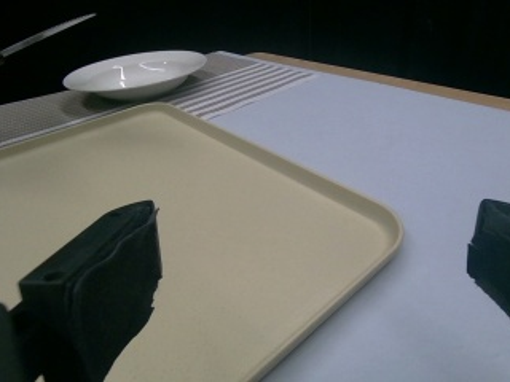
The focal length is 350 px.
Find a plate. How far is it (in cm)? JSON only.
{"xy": [136, 74], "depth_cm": 57.0}
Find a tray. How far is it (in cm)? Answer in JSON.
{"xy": [185, 207], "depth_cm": 27.3}
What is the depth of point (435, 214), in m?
0.255
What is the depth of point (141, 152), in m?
0.357
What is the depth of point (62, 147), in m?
0.381
